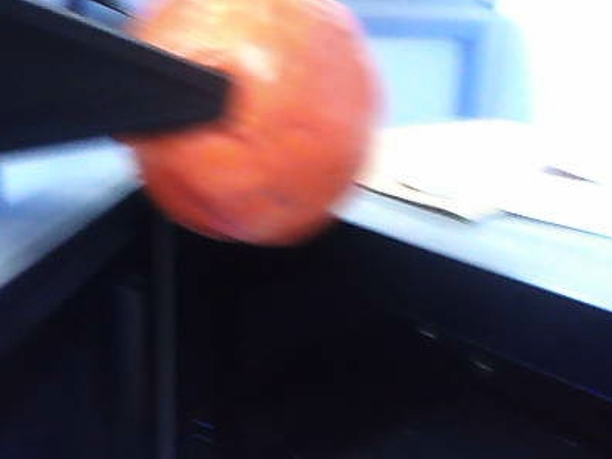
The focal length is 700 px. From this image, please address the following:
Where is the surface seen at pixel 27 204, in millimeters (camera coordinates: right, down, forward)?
(-103, -9, 260)

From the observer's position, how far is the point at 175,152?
0.182 m

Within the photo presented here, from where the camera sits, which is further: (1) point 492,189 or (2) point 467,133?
(2) point 467,133

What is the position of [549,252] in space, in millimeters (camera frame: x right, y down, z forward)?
(82, 8, 238)

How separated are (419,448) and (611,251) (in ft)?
0.891

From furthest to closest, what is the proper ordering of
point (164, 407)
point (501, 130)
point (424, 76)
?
1. point (424, 76)
2. point (501, 130)
3. point (164, 407)

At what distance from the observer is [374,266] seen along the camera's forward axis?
0.255 m

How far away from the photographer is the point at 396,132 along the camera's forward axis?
0.441 metres

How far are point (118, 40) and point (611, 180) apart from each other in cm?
25.3

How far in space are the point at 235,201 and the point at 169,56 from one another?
4.0 cm

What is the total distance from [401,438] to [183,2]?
372 mm

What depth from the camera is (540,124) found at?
0.817m

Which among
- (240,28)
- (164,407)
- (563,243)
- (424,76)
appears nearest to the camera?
(240,28)

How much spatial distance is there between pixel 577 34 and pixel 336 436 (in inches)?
20.89

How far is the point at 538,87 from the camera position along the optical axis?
2.659 feet

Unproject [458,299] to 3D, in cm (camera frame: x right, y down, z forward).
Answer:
(5.0, 2.3, 23.1)

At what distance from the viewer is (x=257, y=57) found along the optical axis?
0.582 feet

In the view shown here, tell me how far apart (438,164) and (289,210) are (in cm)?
17.6

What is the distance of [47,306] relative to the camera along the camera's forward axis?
9.04 inches

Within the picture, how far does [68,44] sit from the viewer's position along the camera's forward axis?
0.166 metres

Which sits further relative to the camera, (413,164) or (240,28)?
(413,164)

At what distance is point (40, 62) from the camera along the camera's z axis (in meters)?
0.167
